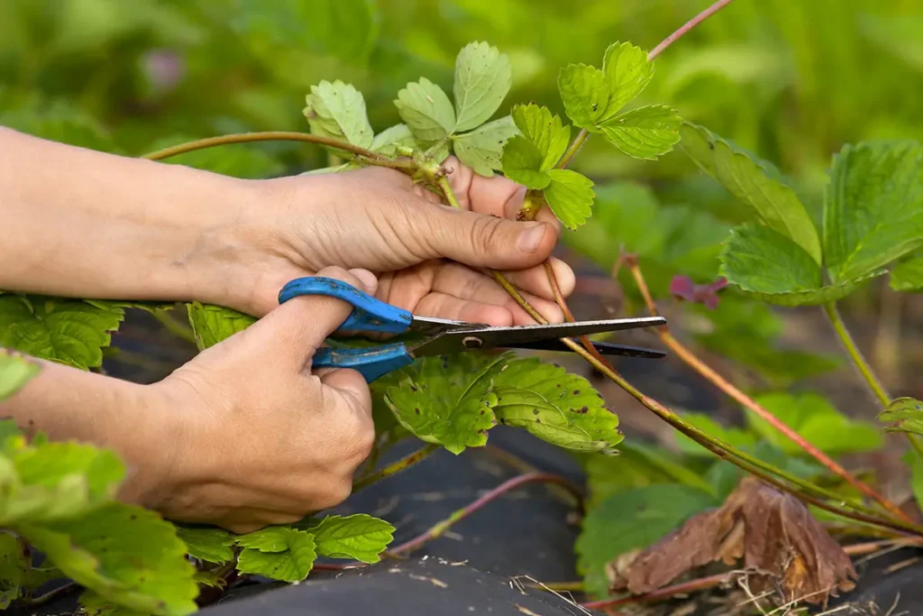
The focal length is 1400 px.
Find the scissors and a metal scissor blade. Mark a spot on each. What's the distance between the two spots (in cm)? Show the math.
Scissors: pixel (443, 332), depth ≈ 70.4 cm
Metal scissor blade: pixel (525, 335), depth ≈ 69.4 cm
Offset in the image plane ≈ 4.1 cm
Depth offset = 70.4 − 69.4 = 1.0 cm
Distance = √(offset in the image plane² + depth offset²) = √(4.1² + 1.0²) = 4.2 cm
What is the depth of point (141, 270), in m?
0.737
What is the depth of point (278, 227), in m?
0.736
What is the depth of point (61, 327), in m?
0.726
